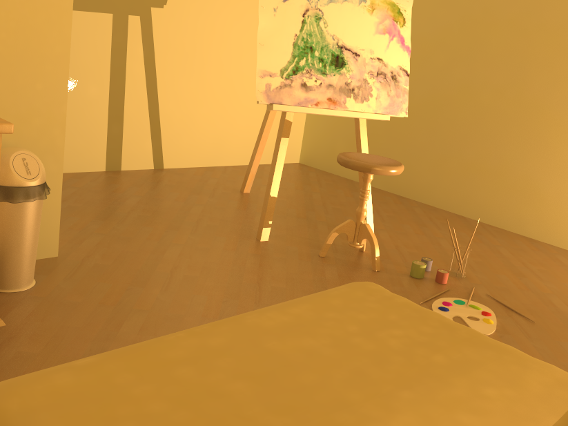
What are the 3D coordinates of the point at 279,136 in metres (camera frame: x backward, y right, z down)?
(-3.35, -0.02, -0.42)

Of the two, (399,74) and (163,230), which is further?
(399,74)

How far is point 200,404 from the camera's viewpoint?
42.2 inches

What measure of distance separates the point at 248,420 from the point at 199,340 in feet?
0.93

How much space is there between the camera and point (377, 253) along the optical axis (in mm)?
3138

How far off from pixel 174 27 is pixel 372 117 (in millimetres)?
1760

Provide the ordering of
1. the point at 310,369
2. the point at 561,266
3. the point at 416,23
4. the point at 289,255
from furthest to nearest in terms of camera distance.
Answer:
the point at 416,23 > the point at 561,266 > the point at 289,255 > the point at 310,369

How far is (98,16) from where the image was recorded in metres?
4.01

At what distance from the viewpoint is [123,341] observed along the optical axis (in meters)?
2.11

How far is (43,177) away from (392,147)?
10.7ft

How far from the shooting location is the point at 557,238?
4135 mm

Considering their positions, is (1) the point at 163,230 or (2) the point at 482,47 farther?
(2) the point at 482,47

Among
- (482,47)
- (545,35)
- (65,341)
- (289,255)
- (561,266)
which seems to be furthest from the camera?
(482,47)

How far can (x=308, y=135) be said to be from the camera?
5.67 meters

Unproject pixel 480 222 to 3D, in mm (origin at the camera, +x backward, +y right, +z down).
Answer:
(-4497, 1456, 72)

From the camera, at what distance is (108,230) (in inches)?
125

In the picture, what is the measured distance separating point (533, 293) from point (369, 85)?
4.80 ft

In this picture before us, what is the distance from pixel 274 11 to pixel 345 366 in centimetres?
236

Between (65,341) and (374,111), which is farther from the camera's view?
(374,111)

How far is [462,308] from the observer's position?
2801mm

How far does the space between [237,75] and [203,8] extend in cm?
62

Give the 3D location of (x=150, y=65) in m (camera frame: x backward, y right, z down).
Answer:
(-4.38, -0.95, -1.05)

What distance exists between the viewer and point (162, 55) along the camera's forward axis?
174 inches
